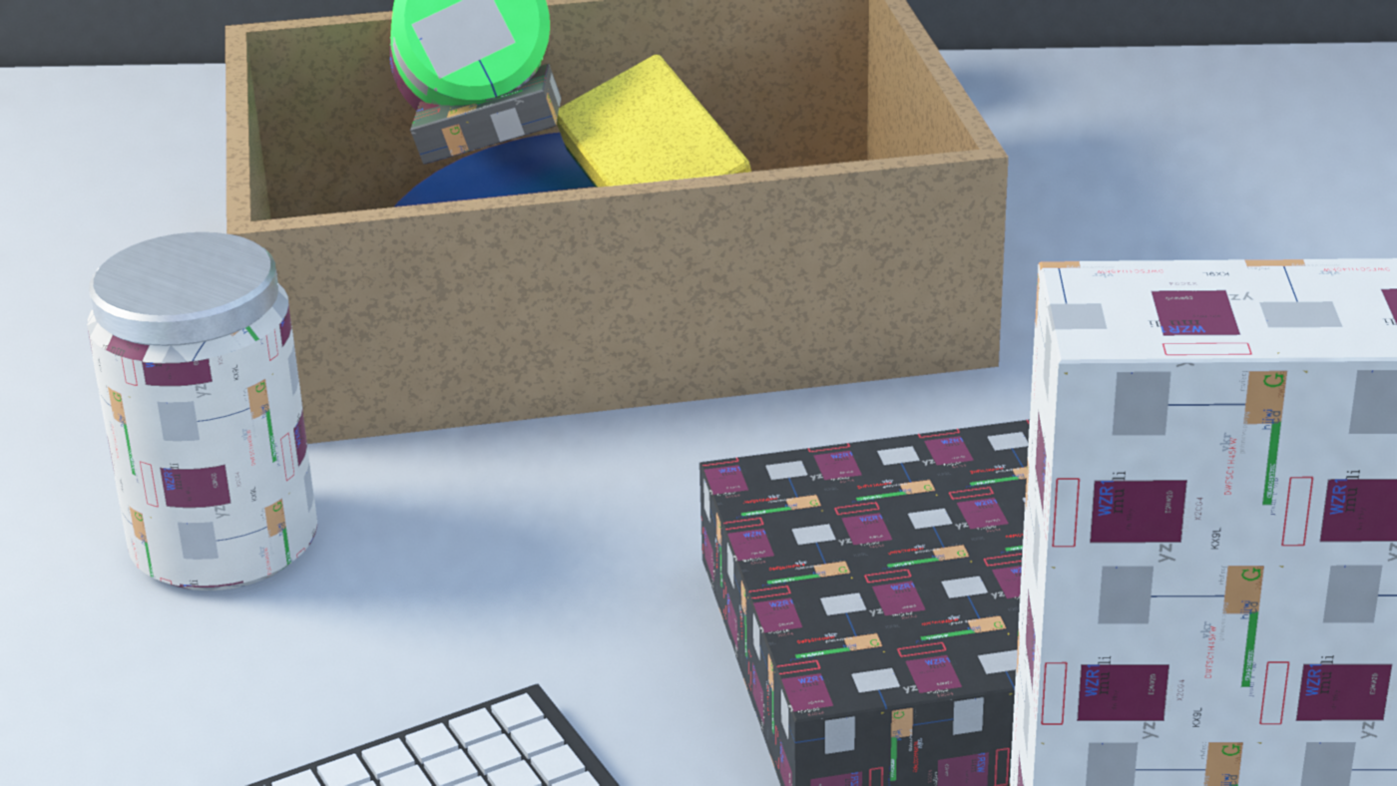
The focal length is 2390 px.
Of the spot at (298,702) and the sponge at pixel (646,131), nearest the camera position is the spot at (298,702).
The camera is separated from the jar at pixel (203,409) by 40.4 inches.
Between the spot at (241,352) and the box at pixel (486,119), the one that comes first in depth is the spot at (241,352).
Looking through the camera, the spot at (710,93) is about 55.2 inches away.
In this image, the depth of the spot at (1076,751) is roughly 28.5 inches.
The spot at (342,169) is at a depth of 54.6 inches.
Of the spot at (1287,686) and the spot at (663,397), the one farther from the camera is the spot at (663,397).
